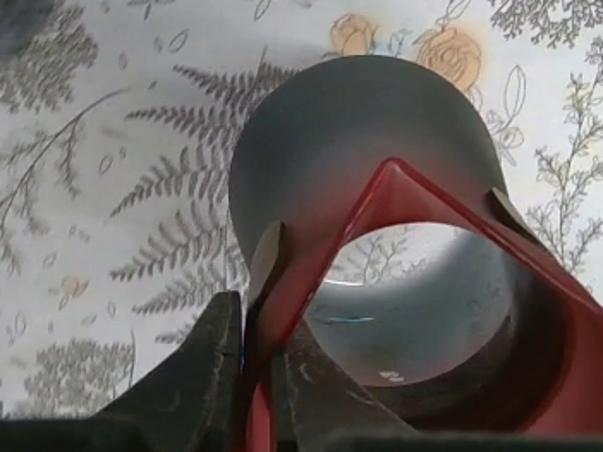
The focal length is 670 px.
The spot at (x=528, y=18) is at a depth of eleven inches.
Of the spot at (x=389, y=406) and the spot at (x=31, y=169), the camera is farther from the spot at (x=31, y=169).
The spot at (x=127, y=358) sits twelve inches from the camera.
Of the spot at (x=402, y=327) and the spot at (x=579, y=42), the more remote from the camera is the spot at (x=579, y=42).
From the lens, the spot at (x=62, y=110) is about eleven inches away.
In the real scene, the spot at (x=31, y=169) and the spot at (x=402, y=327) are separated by seven inches, point to point.
